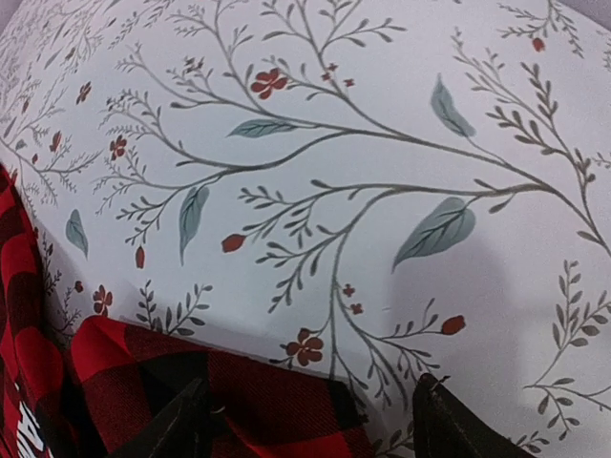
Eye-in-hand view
**How far is the cloth at (83, 401) laterally from where the fingertips are? Reply in plain English.**
Lining my fingers up with the cloth at (83, 401) takes a sideways move of 10.2cm left.

